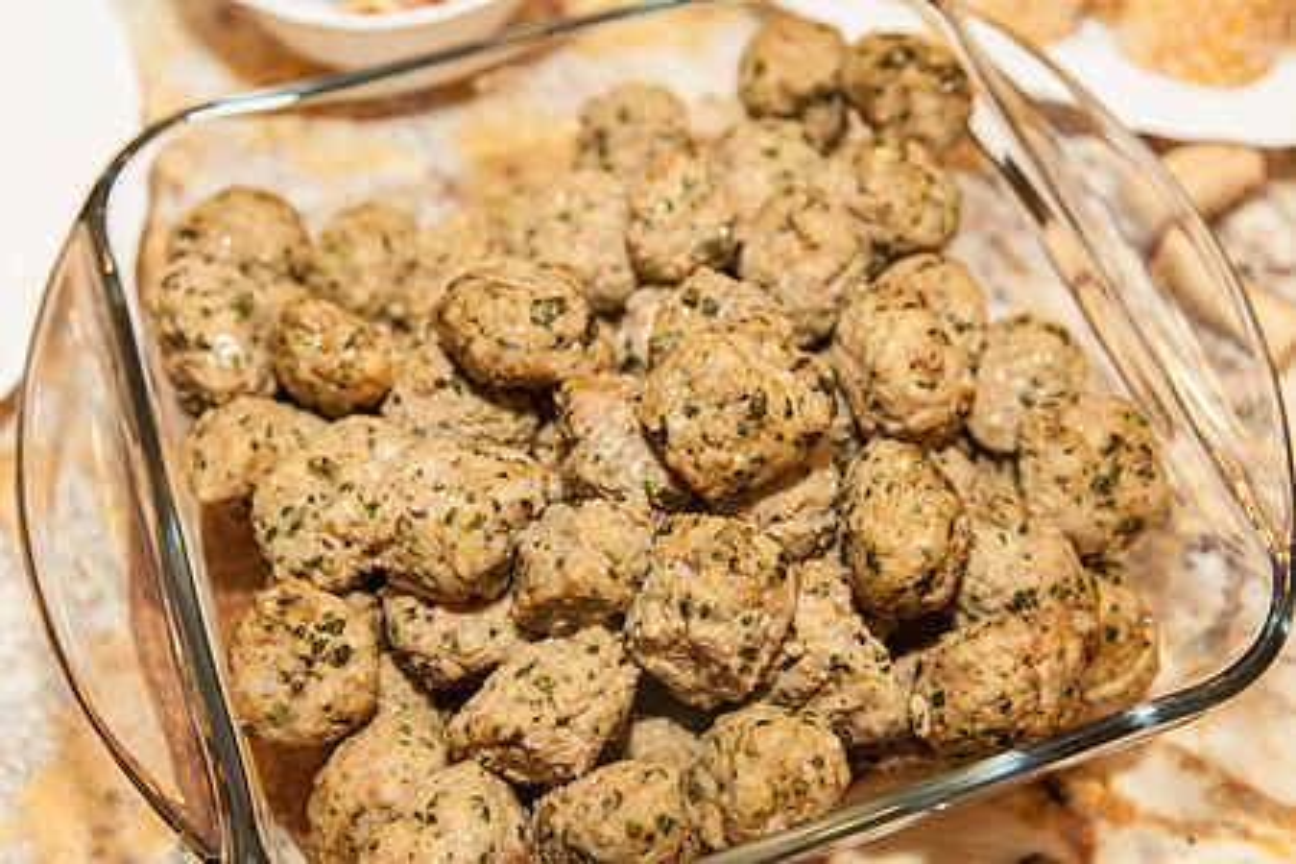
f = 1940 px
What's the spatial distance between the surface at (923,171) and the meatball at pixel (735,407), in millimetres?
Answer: 97 mm
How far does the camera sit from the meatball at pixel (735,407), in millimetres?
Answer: 401 mm
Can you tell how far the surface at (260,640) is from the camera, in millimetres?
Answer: 406 mm
